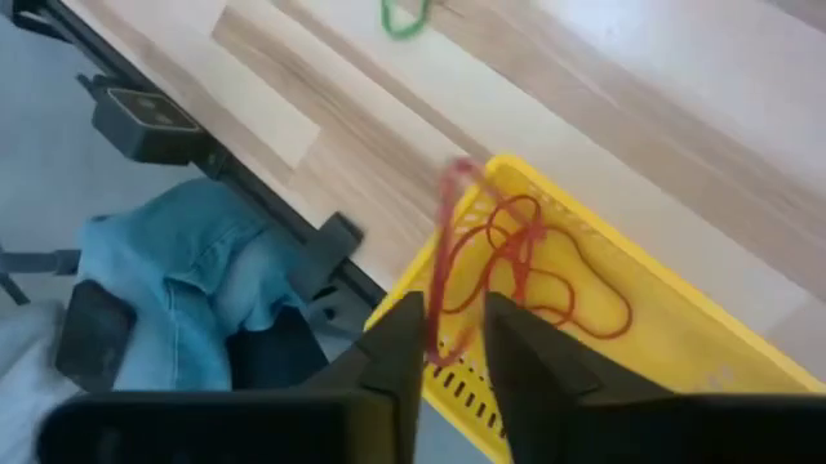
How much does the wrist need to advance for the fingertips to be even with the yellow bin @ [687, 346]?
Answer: 8.1 cm
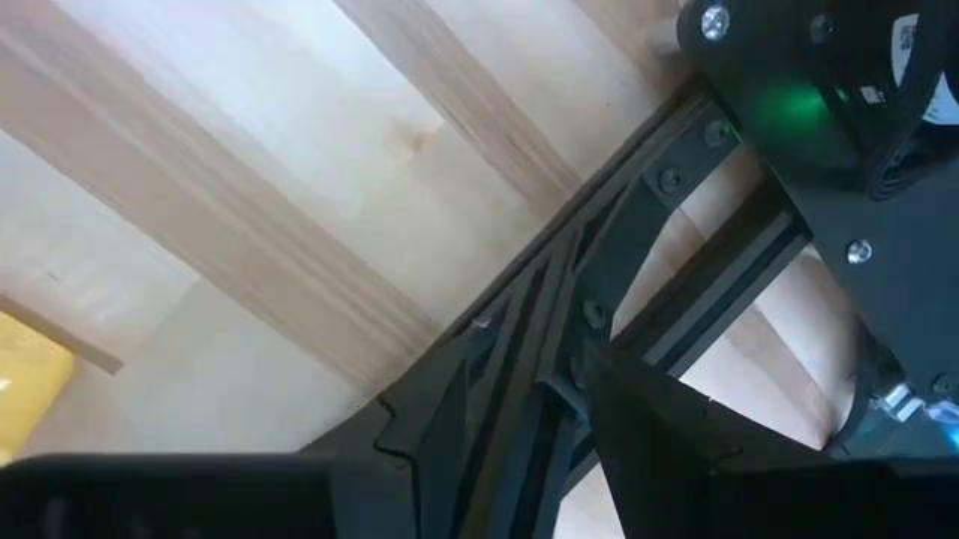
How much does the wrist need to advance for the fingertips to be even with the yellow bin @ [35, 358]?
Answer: 3.2 cm
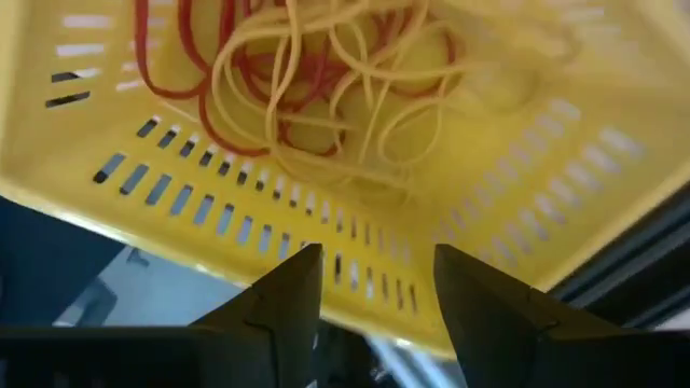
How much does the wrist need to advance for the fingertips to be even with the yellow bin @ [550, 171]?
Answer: 2.4 cm
